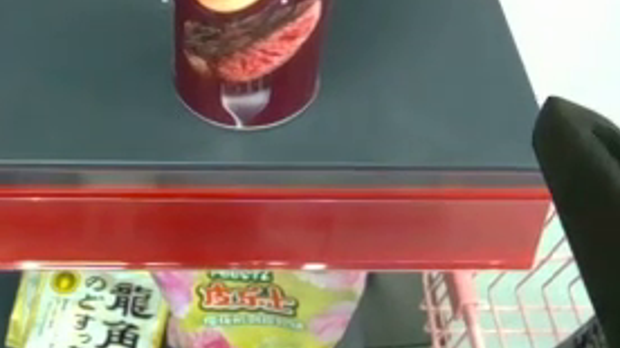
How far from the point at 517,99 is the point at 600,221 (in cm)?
23.1

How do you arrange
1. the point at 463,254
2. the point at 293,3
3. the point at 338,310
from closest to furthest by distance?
the point at 293,3 < the point at 463,254 < the point at 338,310

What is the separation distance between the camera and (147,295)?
693 millimetres

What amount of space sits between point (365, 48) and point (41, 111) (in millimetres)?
150

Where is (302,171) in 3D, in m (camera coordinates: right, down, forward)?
(-0.004, -0.001, 0.302)

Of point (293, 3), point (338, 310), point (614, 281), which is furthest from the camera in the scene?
point (338, 310)

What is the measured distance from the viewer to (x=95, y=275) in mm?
695

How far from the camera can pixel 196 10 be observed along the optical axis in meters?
0.262

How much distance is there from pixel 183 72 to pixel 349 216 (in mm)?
90

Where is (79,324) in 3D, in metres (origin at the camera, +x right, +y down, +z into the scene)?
(-0.212, 0.139, 0.666)

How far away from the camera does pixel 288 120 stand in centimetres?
31.7

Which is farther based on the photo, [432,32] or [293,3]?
[432,32]

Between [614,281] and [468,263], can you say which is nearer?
[614,281]

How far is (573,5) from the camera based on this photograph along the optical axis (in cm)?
200.6

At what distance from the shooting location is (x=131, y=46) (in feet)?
1.116

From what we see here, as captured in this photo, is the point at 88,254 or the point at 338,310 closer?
the point at 88,254

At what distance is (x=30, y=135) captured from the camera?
0.298m

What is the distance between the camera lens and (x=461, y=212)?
31.8cm

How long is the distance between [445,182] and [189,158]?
10.3cm

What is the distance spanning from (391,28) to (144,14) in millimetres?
119

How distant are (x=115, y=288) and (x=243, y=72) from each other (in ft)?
1.520

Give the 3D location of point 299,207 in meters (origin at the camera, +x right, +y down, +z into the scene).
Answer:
(-0.005, 0.014, 0.305)

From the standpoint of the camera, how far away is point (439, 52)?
353 millimetres
